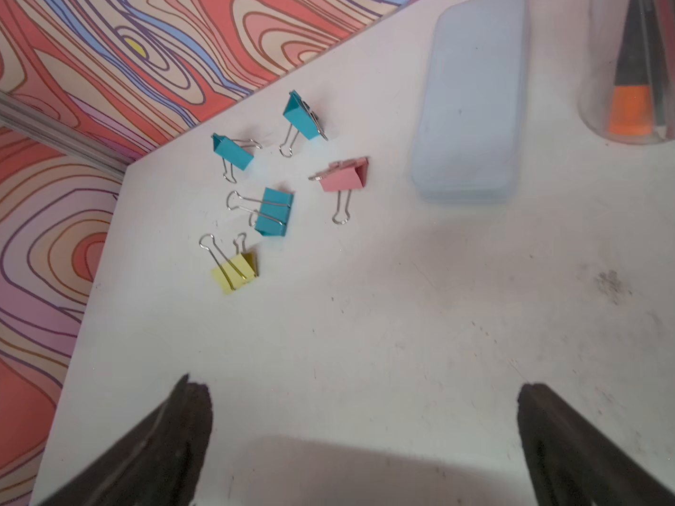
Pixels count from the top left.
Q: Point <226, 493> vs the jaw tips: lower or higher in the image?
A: In the image, point <226, 493> appears lower than the jaw tips.
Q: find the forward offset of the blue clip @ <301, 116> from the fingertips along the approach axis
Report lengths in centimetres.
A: Looks like 33 centimetres.
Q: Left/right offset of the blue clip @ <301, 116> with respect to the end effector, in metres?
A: About 0.09 metres to the left, I think.
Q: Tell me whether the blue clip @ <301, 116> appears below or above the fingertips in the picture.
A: In the picture, the blue clip @ <301, 116> is above the fingertips.
